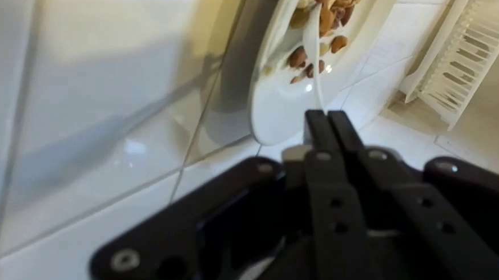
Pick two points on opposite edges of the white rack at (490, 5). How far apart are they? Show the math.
Physical size ≈ 14.0 cm
Opposite edges: (442, 24), (496, 57)
Size in pixels = √((496 − 442)² + (57 − 24)²) = 63 px
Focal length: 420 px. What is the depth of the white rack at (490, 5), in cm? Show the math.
Distance from the camera = focal length × physical size / size in pixels = 420 × 14.0 / 63 = 93.3 cm
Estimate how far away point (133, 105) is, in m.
0.185
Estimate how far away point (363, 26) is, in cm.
35.6
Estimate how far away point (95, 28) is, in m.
0.145
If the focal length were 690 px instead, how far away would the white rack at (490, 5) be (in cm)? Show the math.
Distance from the camera = focal length × physical size / size in pixels = 690 × 14.0 / 63 = 153.3 cm
